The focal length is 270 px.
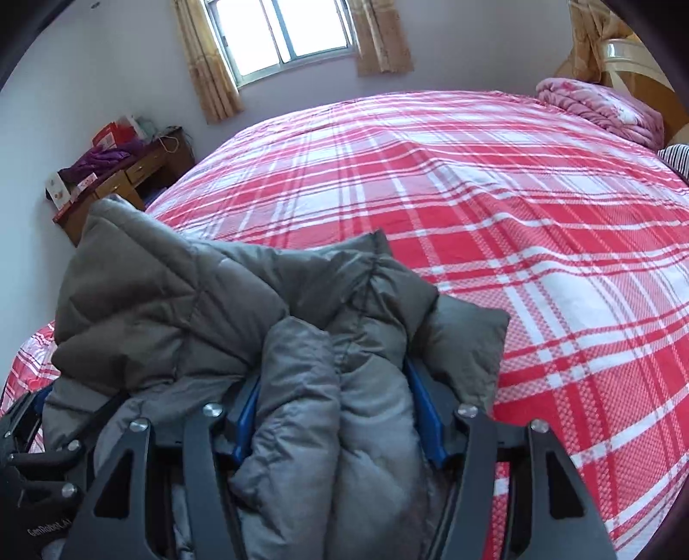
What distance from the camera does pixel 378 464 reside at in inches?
2.60

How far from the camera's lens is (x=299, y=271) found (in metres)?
0.115

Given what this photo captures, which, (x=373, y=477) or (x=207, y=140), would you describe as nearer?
(x=373, y=477)

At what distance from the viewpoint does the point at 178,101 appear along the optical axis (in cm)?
131.6

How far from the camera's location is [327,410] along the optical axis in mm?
74

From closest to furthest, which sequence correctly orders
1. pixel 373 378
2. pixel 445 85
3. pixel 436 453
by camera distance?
1. pixel 436 453
2. pixel 373 378
3. pixel 445 85

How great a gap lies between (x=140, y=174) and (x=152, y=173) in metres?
0.138

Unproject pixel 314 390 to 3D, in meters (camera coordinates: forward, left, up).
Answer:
(0.078, 0.007, -0.031)

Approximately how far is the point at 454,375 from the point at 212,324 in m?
0.099

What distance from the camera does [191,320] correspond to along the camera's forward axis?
0.331ft

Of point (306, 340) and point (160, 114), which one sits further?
point (160, 114)

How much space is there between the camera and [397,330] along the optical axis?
0.337 ft

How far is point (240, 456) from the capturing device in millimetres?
61

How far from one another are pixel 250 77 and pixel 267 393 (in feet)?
7.074

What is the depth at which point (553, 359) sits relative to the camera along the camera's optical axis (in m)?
0.093

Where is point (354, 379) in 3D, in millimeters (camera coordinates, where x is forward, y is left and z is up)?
(89, -6, -31)

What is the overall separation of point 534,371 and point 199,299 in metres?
0.157
